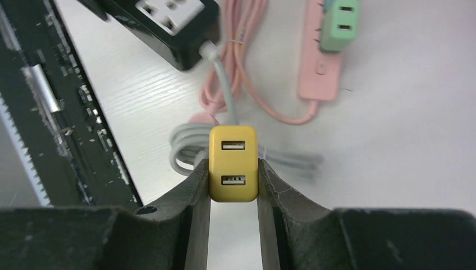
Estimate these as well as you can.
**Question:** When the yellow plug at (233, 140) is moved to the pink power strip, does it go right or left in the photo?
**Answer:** right

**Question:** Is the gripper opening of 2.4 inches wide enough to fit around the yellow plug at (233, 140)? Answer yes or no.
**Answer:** Yes.

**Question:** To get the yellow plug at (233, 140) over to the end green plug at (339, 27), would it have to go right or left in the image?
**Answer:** right

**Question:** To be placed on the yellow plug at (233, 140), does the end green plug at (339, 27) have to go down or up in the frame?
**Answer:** down

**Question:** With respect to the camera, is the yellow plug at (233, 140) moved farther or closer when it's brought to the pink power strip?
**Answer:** farther

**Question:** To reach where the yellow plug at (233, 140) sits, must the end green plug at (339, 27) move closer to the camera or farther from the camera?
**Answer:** closer

